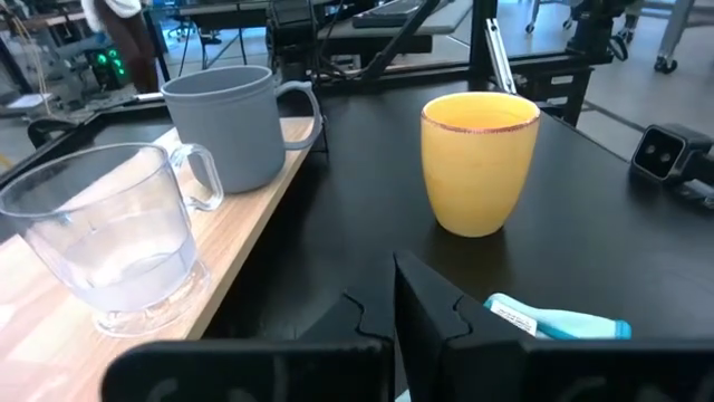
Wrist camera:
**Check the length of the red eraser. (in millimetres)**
No red eraser in view.

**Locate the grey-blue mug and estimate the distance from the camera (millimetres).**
229,123, 275 mm

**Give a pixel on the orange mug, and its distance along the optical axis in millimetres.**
480,162, 260 mm

